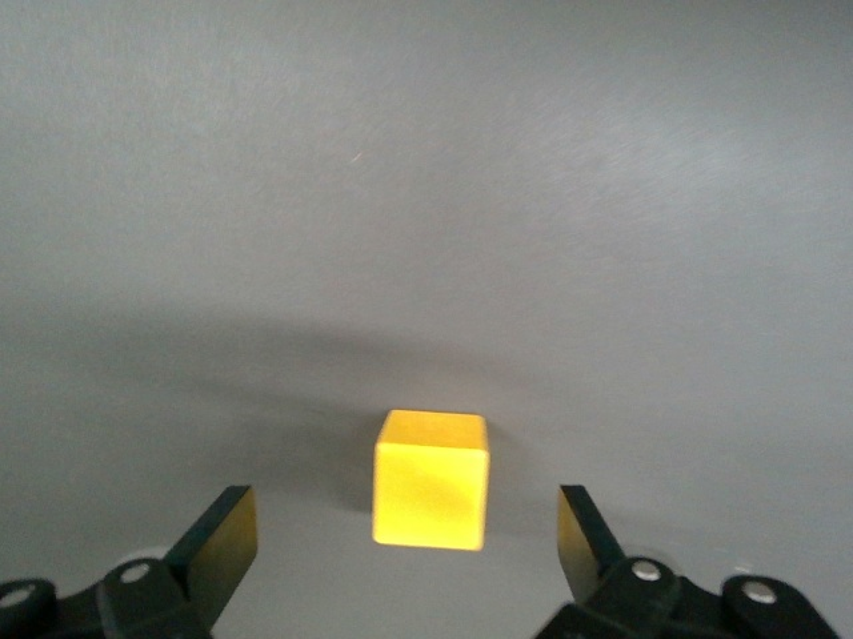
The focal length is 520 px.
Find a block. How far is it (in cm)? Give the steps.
Pixel: (429, 498)
Endpoints: (425, 546), (435, 412)
Size in pixels = sqrt((435 - 425)^2 + (546 - 412)^2) = 134 px
Real size ≈ 6.6 cm
Depth = focal length * real size / size in pixels = 520 * 6.6 / 134 = 25.6 cm
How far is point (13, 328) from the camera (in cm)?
28.3
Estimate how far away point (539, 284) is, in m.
0.269
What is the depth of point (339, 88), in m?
0.259
